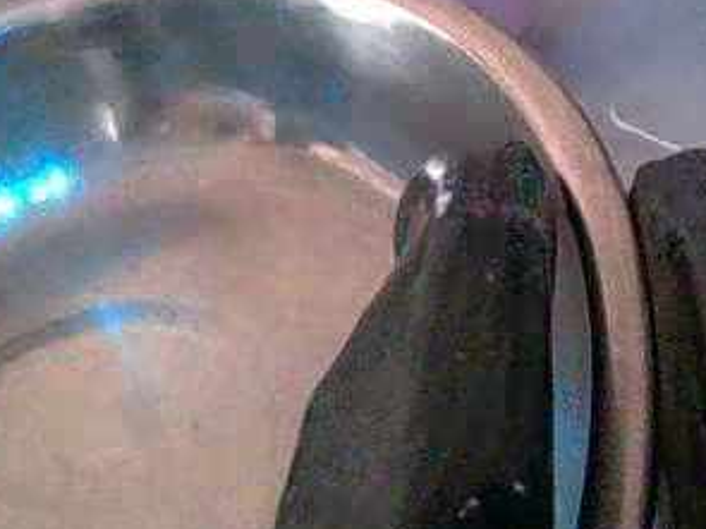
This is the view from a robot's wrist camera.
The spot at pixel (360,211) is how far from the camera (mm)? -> 156 mm.
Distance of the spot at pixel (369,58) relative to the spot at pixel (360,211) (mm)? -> 27 mm.
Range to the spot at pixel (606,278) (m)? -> 0.083 m.
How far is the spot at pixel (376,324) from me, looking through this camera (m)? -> 0.073 m.
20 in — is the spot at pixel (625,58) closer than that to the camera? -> Yep.
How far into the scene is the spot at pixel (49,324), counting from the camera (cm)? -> 17.8 cm.
